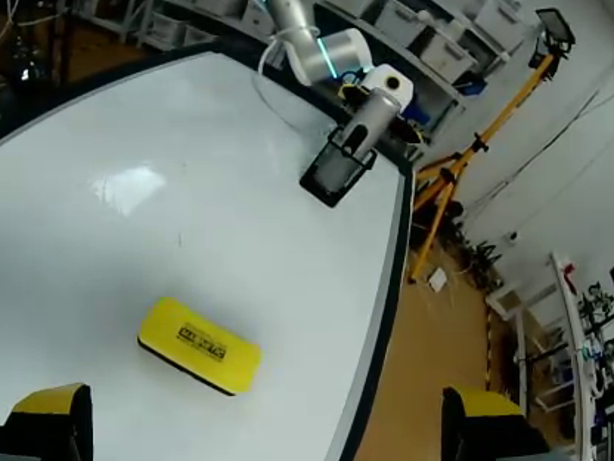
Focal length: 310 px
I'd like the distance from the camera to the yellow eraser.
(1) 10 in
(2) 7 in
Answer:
(1)
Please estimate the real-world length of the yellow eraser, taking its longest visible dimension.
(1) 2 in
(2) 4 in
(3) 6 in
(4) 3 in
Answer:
(2)
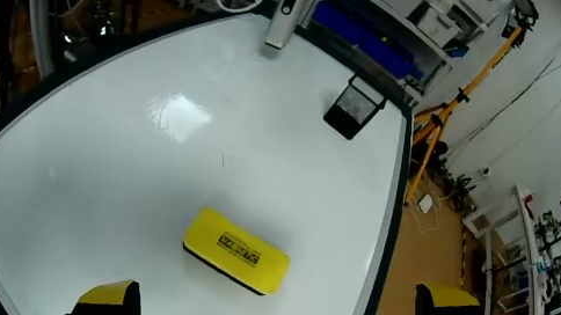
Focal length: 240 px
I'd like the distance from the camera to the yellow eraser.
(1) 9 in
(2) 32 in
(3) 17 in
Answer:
(1)
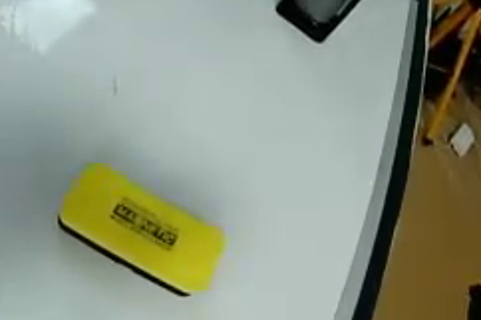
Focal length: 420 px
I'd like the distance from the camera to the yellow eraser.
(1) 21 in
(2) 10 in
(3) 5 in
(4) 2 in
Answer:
(2)
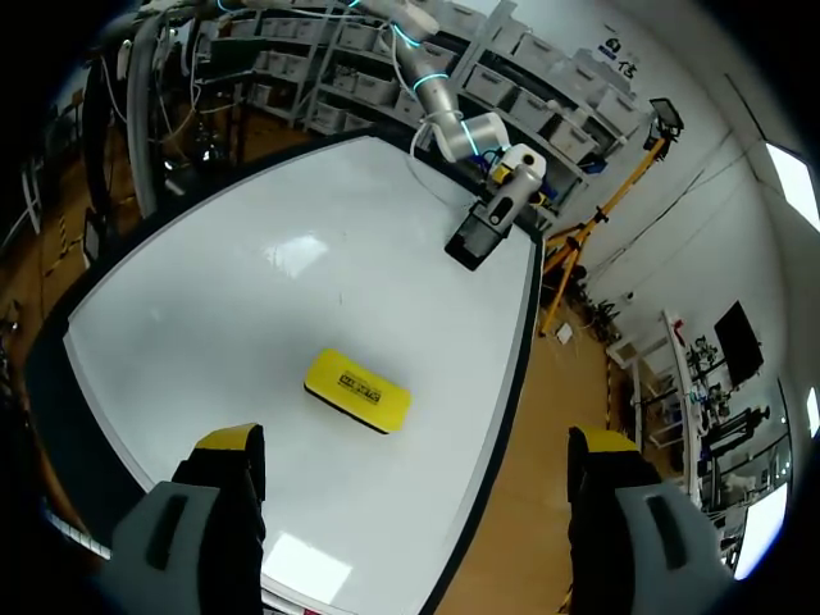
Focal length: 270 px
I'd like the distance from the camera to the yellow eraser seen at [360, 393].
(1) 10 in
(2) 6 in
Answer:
(1)
